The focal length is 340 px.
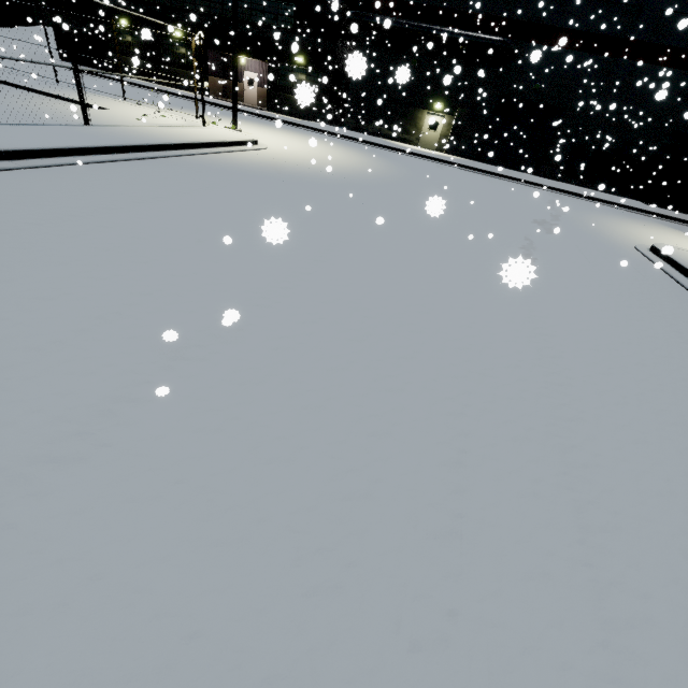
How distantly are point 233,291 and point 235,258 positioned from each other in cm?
108

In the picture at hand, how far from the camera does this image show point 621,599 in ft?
7.50

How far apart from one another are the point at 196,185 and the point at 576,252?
10520 millimetres

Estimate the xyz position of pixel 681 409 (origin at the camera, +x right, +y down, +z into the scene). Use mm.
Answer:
(4187, 808, 4273)

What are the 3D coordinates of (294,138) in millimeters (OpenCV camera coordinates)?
(-2849, -11735, 19609)

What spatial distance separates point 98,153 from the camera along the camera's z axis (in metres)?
8.59

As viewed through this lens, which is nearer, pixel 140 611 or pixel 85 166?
pixel 140 611

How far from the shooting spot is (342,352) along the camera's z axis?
3.91m

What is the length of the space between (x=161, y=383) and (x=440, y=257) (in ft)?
19.8

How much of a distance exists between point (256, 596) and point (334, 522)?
63 cm

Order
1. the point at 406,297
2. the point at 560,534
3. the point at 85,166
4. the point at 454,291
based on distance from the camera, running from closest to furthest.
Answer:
the point at 560,534 < the point at 406,297 < the point at 454,291 < the point at 85,166

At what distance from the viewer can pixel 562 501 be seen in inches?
111

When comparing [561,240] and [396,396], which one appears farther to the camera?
[561,240]

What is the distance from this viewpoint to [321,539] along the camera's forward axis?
7.35 feet

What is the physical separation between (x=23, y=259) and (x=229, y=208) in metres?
3.94

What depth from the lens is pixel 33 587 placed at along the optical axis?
178 cm

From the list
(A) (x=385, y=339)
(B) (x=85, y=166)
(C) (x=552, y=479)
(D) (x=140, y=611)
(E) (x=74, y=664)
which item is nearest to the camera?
(E) (x=74, y=664)

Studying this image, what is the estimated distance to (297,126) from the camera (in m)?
25.0

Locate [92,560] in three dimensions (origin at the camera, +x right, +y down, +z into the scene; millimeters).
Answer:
(-1400, 1208, 1918)

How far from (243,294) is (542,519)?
4.00 metres

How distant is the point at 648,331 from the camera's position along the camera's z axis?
612 centimetres

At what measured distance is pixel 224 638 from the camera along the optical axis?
1.76m
